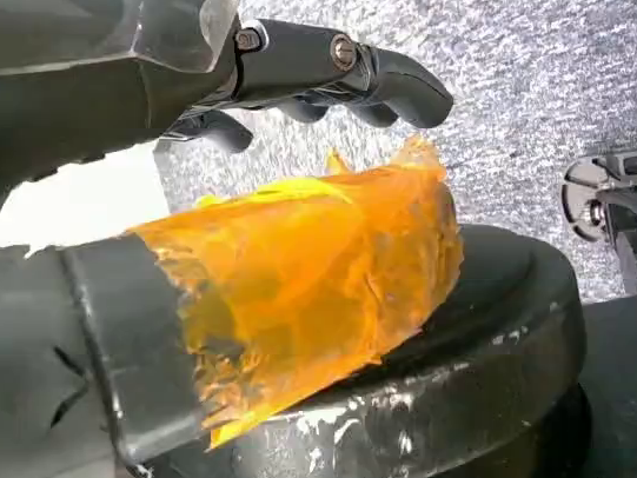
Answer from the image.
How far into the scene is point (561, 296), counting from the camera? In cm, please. Somewhere near 9.2 cm.
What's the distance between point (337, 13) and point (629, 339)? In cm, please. Close to 64.6 cm.
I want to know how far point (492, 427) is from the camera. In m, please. The camera is 0.078 m from point (492, 427).
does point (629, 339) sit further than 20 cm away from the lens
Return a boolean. False
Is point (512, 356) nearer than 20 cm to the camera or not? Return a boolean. True
